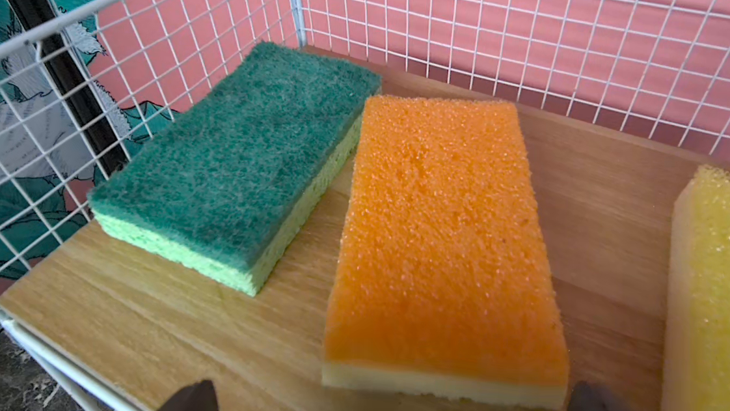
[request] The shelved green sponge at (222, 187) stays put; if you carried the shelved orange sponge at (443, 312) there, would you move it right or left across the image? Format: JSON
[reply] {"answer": "left"}
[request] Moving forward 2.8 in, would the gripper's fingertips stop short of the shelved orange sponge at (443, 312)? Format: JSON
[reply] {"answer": false}
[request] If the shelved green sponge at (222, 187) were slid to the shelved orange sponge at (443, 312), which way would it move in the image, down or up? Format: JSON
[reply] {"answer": "down"}
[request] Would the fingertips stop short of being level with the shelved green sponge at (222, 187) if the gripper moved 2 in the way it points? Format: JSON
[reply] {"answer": true}
